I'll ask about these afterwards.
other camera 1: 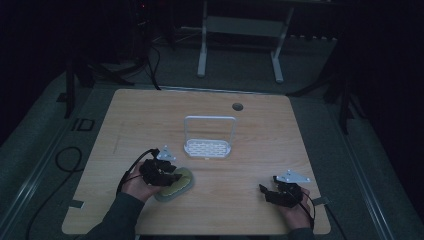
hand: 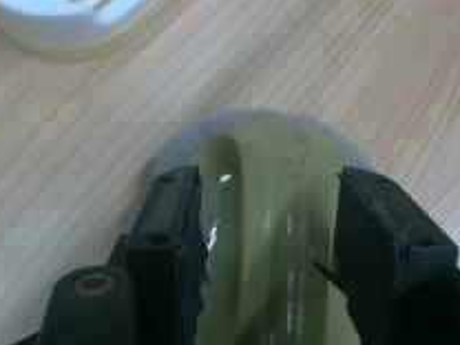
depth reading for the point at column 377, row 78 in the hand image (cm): 19.4
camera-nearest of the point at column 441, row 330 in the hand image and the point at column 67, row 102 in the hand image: point at column 441, row 330 in the hand image
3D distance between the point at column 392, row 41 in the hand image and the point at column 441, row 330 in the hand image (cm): 15.2
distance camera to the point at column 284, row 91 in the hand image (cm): 18.9
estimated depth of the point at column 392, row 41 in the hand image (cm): 20.0
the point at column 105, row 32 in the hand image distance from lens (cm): 17.8
